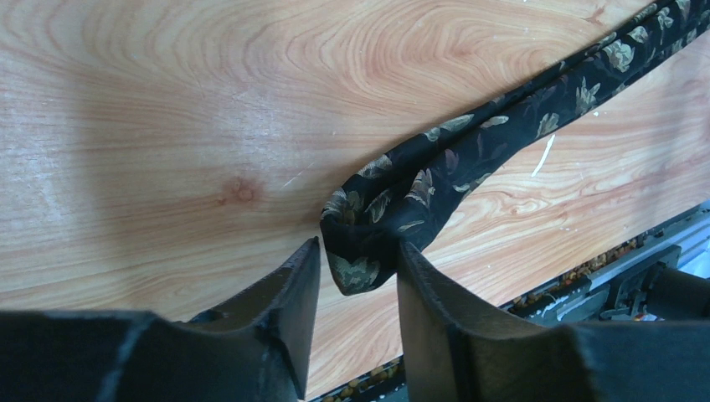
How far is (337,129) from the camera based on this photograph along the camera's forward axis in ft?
0.505

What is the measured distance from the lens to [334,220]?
0.470ft

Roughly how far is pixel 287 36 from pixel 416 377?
121 mm

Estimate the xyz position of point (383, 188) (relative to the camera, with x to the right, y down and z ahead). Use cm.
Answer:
(1.0, -0.7, 16.5)

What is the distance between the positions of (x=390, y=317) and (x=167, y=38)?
0.548 feet

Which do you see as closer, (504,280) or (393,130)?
(393,130)

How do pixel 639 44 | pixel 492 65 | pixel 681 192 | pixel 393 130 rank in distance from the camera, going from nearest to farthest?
pixel 393 130, pixel 492 65, pixel 639 44, pixel 681 192

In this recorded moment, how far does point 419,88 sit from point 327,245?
0.089 m

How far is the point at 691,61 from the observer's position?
1.192ft

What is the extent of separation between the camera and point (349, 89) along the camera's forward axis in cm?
15.2

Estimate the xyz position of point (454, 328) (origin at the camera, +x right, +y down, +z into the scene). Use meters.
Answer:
(0.017, 0.022, 0.065)

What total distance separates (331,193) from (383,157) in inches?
1.17

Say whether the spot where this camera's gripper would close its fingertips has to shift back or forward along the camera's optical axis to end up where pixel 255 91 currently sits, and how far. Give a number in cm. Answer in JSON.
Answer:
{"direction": "back", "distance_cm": 1.9}

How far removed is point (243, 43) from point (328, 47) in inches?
1.33

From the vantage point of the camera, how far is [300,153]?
0.483 feet

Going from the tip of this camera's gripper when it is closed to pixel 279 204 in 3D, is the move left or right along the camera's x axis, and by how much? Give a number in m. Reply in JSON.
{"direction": "left", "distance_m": 0.032}

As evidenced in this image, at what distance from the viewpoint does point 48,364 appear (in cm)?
3.1

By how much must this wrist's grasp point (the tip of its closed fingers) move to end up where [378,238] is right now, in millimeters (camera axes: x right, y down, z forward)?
(8, -4, -9)

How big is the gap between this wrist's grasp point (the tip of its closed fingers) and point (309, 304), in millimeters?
40

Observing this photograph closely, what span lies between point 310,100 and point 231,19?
1.53 inches

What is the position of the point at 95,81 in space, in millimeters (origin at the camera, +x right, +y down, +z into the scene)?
(-78, -36, 104)

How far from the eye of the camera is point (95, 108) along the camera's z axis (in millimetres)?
106

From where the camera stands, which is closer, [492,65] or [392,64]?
[392,64]

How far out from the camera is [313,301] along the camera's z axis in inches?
4.96

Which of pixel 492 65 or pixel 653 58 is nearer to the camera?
pixel 492 65

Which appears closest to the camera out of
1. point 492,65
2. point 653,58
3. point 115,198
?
point 115,198

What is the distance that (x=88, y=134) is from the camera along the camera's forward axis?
0.107 m
